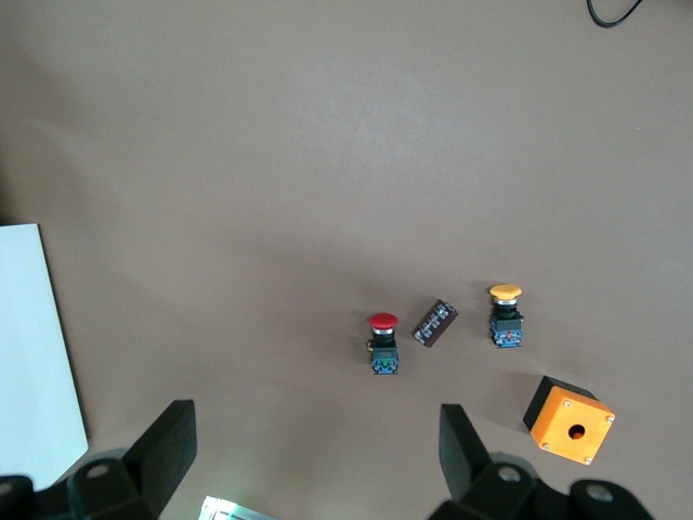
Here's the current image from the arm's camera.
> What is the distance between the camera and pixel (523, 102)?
52.1 centimeters.
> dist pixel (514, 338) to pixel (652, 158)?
28.5 centimeters.
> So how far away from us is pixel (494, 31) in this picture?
50.7 centimeters.
